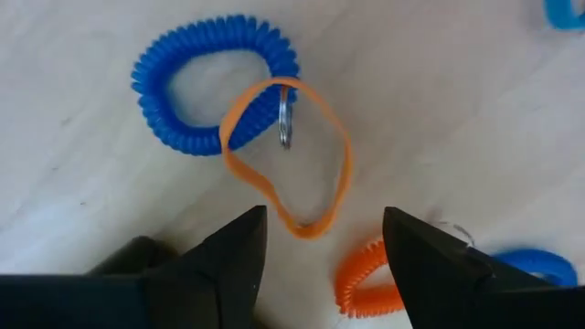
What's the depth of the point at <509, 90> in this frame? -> Roughly 0.117 meters from the viewpoint.
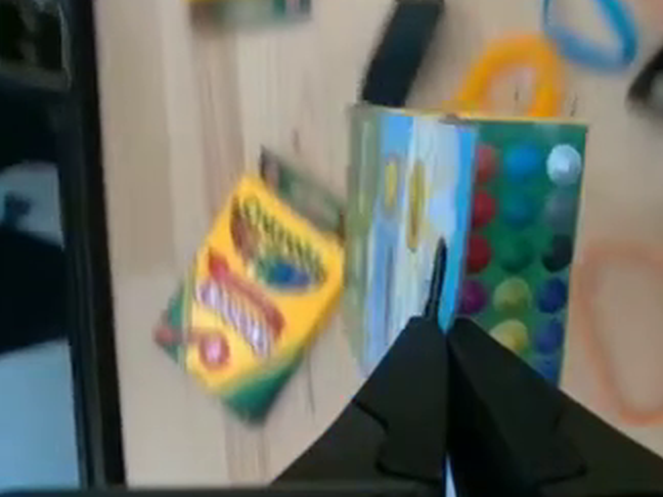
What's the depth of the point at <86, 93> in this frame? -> Roughly 0.375 meters from the viewpoint.
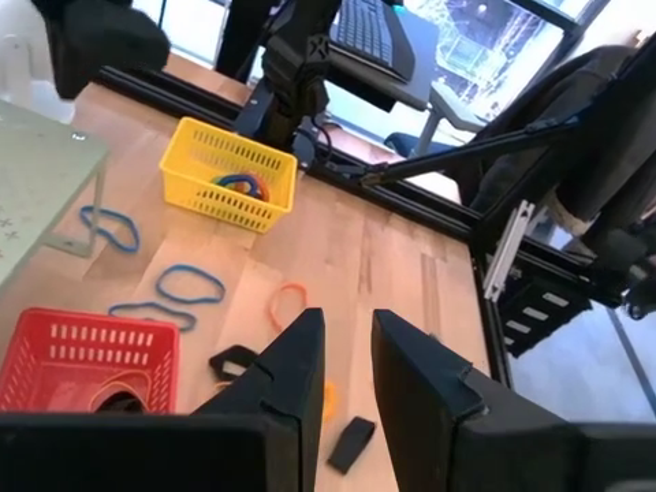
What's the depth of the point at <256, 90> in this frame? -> Roughly 0.635 meters from the viewpoint.
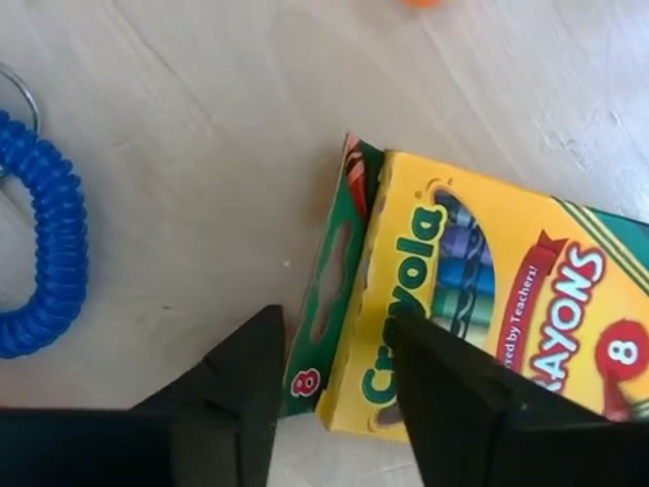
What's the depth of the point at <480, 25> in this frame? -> Roughly 0.104 meters from the viewpoint.
